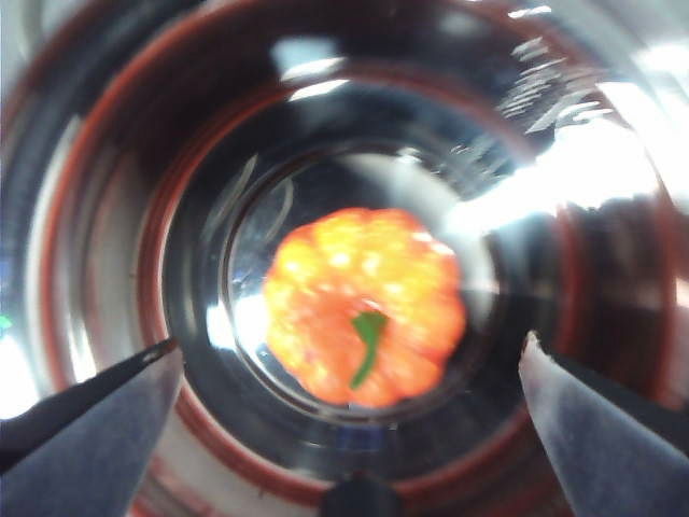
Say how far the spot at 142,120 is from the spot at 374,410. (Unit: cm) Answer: 15.4 cm
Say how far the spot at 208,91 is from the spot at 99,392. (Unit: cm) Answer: 13.4 cm
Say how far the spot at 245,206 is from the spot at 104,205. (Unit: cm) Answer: 6.5 cm
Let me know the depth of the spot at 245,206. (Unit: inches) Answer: 9.1 in
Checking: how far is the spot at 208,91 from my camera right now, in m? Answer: 0.190 m
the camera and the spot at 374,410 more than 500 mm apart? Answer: no
